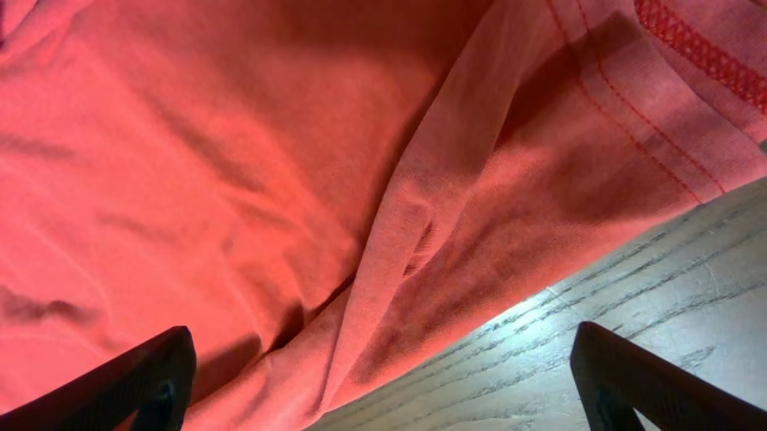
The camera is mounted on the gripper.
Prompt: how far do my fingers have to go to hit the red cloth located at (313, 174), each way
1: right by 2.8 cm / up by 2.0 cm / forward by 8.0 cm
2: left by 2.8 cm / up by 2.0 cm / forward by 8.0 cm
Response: 2

